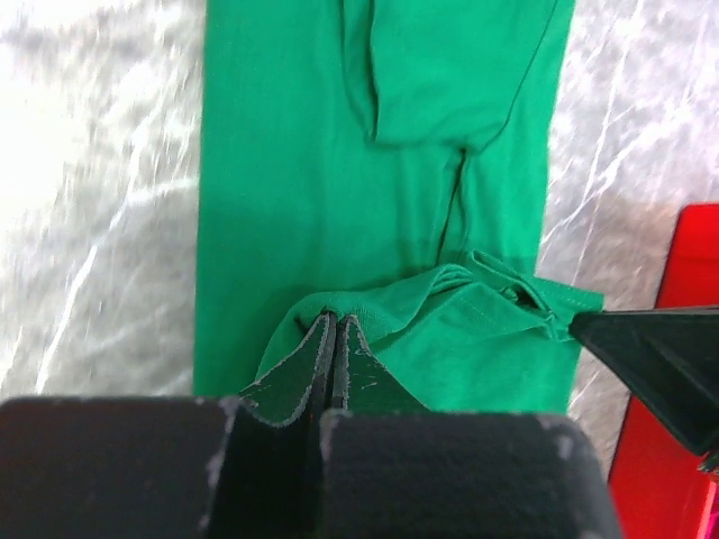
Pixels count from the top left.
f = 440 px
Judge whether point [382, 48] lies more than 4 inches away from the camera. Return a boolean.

True

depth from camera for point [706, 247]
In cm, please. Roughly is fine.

39 centimeters

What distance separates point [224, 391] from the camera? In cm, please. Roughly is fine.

19 centimeters

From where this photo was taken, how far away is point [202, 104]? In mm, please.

171 millimeters

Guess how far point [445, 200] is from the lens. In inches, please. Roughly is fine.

9 inches

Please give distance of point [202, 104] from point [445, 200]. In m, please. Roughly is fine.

0.13 meters

